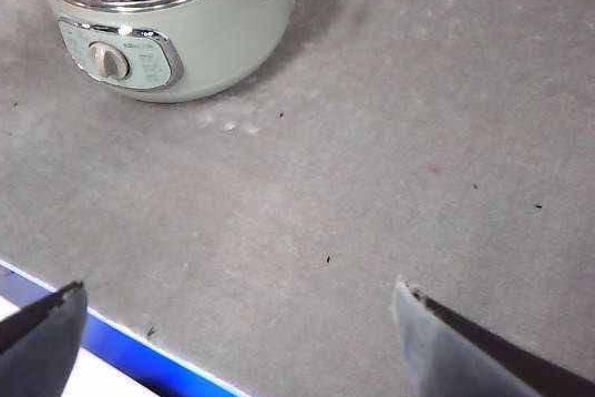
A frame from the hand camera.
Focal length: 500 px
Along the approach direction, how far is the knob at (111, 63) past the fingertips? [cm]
35.5 centimetres.
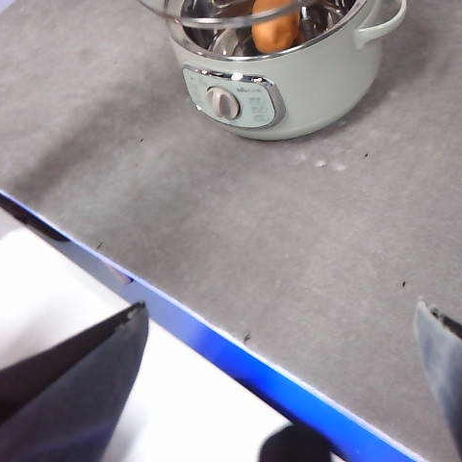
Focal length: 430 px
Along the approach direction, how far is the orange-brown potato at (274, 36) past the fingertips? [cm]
42.9 centimetres.
